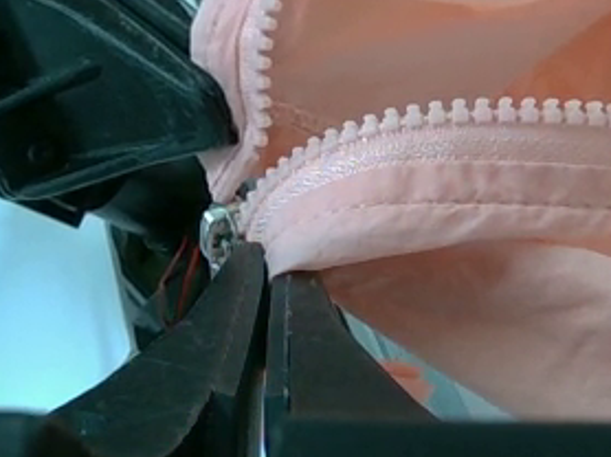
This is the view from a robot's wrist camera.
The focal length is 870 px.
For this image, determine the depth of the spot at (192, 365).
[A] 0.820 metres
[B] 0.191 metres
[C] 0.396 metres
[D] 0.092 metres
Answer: D
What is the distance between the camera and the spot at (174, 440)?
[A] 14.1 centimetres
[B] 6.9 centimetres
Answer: B
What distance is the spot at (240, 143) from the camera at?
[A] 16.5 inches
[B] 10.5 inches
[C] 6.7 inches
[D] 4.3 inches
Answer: C
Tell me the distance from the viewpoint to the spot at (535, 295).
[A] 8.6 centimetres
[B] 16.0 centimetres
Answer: B
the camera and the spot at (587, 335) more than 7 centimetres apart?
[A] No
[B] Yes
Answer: B
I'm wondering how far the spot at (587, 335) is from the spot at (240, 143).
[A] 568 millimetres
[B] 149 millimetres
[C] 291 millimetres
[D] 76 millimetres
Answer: D
